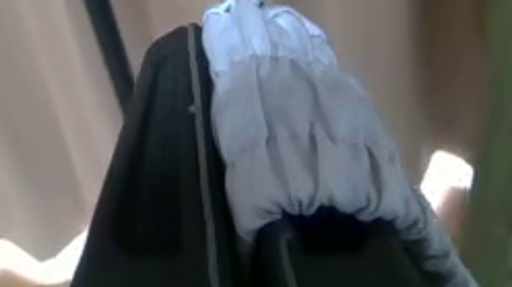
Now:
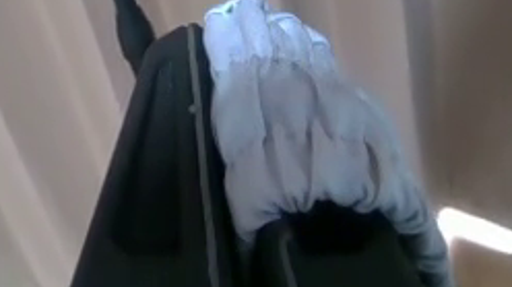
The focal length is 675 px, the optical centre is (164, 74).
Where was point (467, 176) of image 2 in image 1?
[469, 113]
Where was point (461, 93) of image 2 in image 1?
[466, 11]
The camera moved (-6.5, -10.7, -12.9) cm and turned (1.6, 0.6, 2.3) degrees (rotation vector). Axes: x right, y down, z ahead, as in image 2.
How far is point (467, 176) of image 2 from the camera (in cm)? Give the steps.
In image 1: (469, 113)
Lens distortion: small
Without the rotation = (469, 113) rotated by (-1.6, -0.6, -2.3) degrees = (463, 120)
Disparity in y = 120 - 176 = -56 px
Pixels from centre = 120 - 74 = 46 px
Depth = (focal length * move down - pixels from centre * move ahead) / disparity = (675 * (-10.7) - 46 * (-12.9)) / (-56) = (-7222.5 - (-593.4)) / (-56) = -6629.1 / (-56) = 118.4 cm
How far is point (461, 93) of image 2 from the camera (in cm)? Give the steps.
In image 1: (466, 11)
Lens distortion: small
Without the rotation = (466, 11) rotated by (-1.6, -0.6, -2.3) degrees = (454, 18)
Disparity in y = 18 - 93 = -75 px
Pixels from centre = 18 - 74 = -56 px
Depth = (focal length * move down - pixels from centre * move ahead) / disparity = (675 * (-10.7) - (-56) * (-12.9)) / (-75) = (-7222.5 - 722.4) / (-75) = -7944.9 / (-75) = 105.9 cm
